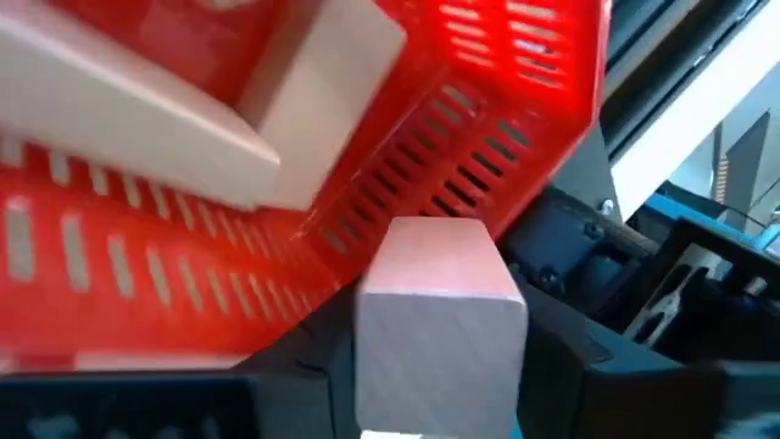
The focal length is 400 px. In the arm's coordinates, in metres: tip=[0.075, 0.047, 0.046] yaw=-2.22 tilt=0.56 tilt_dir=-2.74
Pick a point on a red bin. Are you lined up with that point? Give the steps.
Red bin: at (367, 135)
Spot straight below the gripper: (344, 179)
Gap right in the image ~ 0.011 m
Gap up in the image ~ 0.016 m
Image right, in the arm's axes = (cos(yaw), sin(yaw)) = (cos(-2.22), sin(-2.22)) = (-0.605, -0.797)
Image up, in the arm's axes = (-sin(yaw), cos(yaw)) = (0.797, -0.605)
Move = gap right * image right + gap up * image up = 0.011 * (-0.605, -0.797) + 0.016 * (0.797, -0.605) = (0.006, -0.018) m
Goal = tip + move = (0.075, 0.047) + (0.006, -0.018) = (0.081, 0.029) m
Distance to move = sqrt(0.006**2 + (-0.018)**2) = 0.019 m
Lined up (within 0.02 m)? 0.019 < 0.02, so yes
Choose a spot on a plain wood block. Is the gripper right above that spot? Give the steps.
Plain wood block: at (439, 299)
Spot straight below the gripper: (344, 179)
Gap right in the image ~ -0.016 m, after correcting for the viewing angle (in raw pixels, the point is right of the landing spot)
Gap up in the image ~ 0.024 m, after correcting for the viewing angle (in raw pixels, the point is below the landing spot)
Image right, in the arm's axes = (cos(yaw), sin(yaw)) = (cos(-2.22), sin(-2.22)) = (-0.605, -0.797)
Image up, in the arm's axes = (-sin(yaw), cos(yaw)) = (0.797, -0.605)
Move = gap right * image right + gap up * image up = -0.016 * (-0.605, -0.797) + 0.024 * (0.797, -0.605) = (0.029, -0.002) m
Goal = tip + move = (0.075, 0.047) + (0.029, -0.002) = (0.104, 0.045) m
Distance to move = sqrt(0.029**2 + (-0.002)**2) = 0.029 m
Lined up (within 0.02 m)? 0.029 >= 0.02, so no
